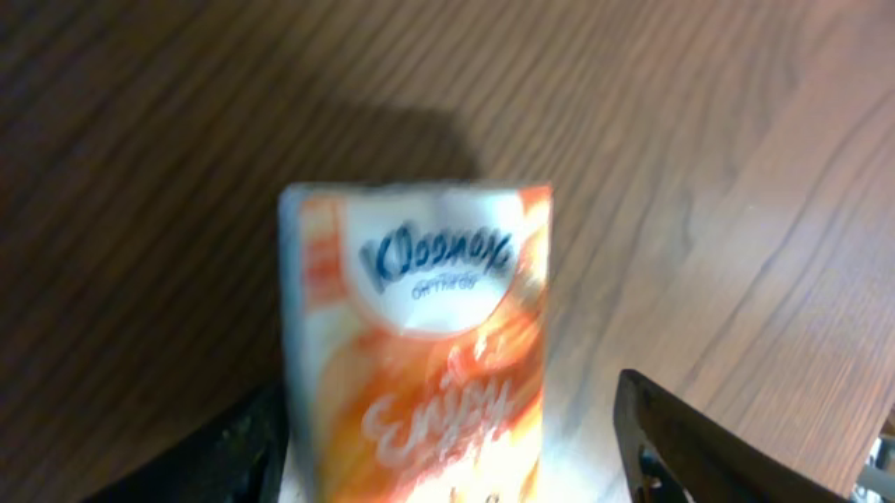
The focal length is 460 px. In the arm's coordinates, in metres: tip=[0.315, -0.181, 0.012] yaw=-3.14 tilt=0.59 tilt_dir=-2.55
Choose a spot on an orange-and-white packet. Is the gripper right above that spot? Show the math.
Orange-and-white packet: at (414, 259)
Going straight down, the gripper lands at: (442, 415)
Offset right in the picture ≈ -0.011 m
Offset up in the picture ≈ 0.035 m
Picture right, in the arm's axes = (cos(yaw), sin(yaw)) = (cos(-3.14), sin(-3.14)) = (-1.000, -0.002)
Picture up, in the arm's axes = (-sin(yaw), cos(yaw)) = (0.002, -1.000)
Move = offset right * picture right + offset up * picture up = -0.011 * (-1.000, -0.002) + 0.035 * (0.002, -1.000) = (0.011, -0.035) m
Goal = tip + move = (0.315, -0.181) + (0.011, -0.035) = (0.326, -0.216) m
Length of the move = sqrt(0.011^2 + (-0.035)^2) = 0.037 m
Lined up (within 0.02 m)? 0.037 >= 0.02, so no
